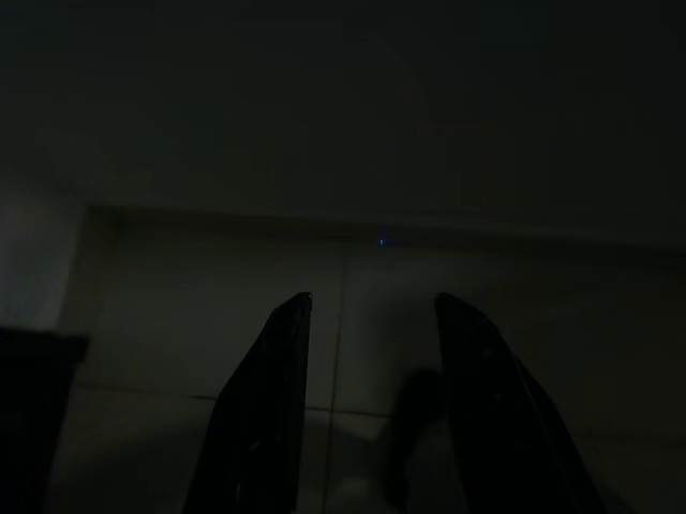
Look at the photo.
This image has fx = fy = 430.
[request] How far off is point (316, 485) from the tiled floor near (354, 269)? Reply in plain English.
[reply] Measured in 3D, the distance from the tiled floor near (354, 269) to point (316, 485) is 311 mm.
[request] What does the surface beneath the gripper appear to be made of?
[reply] It appears to be made of smooth tiles, possibly ceramic.
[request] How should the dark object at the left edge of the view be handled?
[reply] It should be approached slowly and under better lighting, as its form is difficult to discern.
[request] Estimate depth: point (150, 434). Reply in plain English.
[reply] Point (150, 434) sits 667 mm from the camera.
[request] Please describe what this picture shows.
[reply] The picture shows a very dimly lit view of a floor meeting a wall, with two dark gripper fingers extending in from the bottom edge and a dark object at the left.
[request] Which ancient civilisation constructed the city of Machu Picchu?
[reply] The Inca civilisation
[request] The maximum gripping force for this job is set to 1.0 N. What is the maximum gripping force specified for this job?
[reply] 1.0 N
